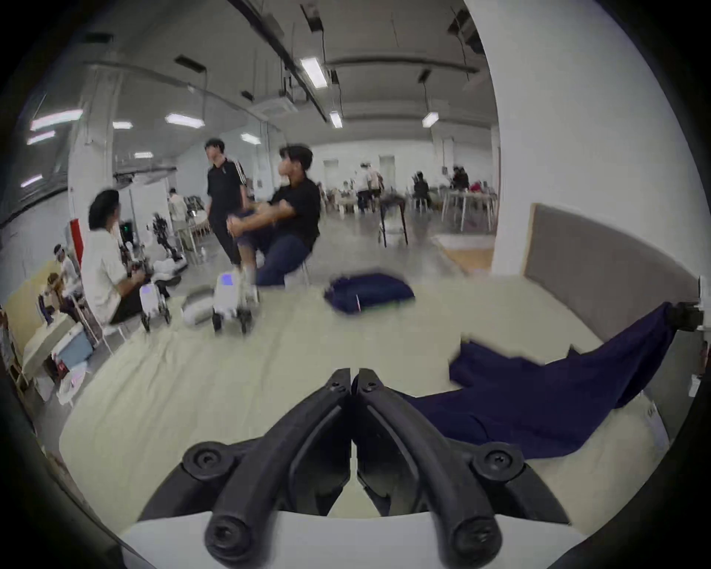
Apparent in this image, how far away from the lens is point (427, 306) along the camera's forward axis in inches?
27.27

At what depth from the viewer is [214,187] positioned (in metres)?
1.826

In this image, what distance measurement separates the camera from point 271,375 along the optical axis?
464 mm

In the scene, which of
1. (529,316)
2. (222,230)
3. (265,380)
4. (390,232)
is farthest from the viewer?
(390,232)

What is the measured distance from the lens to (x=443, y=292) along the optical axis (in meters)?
0.769

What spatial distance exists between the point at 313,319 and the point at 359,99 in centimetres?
859.4

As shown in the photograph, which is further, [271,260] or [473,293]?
[271,260]

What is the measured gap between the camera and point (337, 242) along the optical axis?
11.204 ft

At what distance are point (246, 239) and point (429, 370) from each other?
1.145 metres

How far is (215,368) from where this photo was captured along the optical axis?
1.550 ft

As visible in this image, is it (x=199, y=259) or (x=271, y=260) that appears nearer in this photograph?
(x=271, y=260)

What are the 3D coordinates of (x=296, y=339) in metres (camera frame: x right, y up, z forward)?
(-0.173, -0.157, 0.586)

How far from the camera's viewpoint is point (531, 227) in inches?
29.11

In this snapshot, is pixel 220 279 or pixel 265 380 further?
pixel 220 279

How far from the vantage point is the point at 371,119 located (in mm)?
6172

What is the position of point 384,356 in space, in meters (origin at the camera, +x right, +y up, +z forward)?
(0.072, -0.178, 0.503)

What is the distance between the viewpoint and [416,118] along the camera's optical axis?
6127mm

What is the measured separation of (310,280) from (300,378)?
5.704 feet

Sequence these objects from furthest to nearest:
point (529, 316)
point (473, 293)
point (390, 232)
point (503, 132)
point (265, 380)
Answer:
point (390, 232), point (503, 132), point (473, 293), point (529, 316), point (265, 380)

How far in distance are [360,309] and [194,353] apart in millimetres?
575

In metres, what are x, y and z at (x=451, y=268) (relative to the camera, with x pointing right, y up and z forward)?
(1.027, 0.182, 2.103)

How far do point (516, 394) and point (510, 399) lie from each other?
0.88 inches

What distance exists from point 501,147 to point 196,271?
13.329 feet
